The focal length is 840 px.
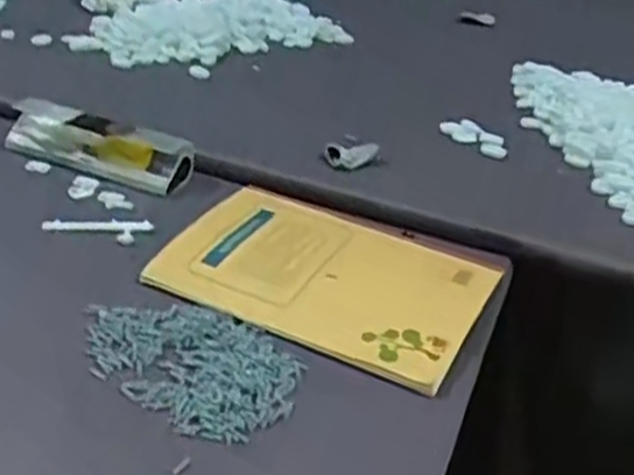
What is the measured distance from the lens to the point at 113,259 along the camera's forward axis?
0.58m

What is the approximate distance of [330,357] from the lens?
1.675 ft

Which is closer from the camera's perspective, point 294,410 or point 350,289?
point 294,410

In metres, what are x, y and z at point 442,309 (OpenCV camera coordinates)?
(0.081, 0.046, 0.545)

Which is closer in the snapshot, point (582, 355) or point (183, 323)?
point (183, 323)

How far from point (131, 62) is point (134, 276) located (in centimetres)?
38.9

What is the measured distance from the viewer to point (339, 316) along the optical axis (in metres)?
0.53

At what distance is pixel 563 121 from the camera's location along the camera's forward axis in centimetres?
82.3

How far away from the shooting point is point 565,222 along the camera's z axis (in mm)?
785

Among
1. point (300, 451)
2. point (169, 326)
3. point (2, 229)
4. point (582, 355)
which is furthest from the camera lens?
point (582, 355)

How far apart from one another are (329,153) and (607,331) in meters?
0.27

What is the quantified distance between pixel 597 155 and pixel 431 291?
0.29m

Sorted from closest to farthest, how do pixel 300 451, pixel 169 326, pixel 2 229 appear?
pixel 300 451 < pixel 169 326 < pixel 2 229

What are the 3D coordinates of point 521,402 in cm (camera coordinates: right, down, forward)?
(17.4, 14.0, 71.4)

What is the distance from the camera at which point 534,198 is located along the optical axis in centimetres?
79.0

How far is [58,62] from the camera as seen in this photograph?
2.981 feet

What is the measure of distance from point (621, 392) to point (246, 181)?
351mm

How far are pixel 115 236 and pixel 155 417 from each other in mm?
188

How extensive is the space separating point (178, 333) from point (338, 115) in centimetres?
59.5

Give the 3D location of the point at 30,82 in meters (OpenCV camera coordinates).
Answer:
(-0.310, -0.169, 0.919)

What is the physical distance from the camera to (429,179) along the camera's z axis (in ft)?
3.66

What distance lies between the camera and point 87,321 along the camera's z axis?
52.0 centimetres

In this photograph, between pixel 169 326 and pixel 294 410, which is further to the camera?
pixel 169 326
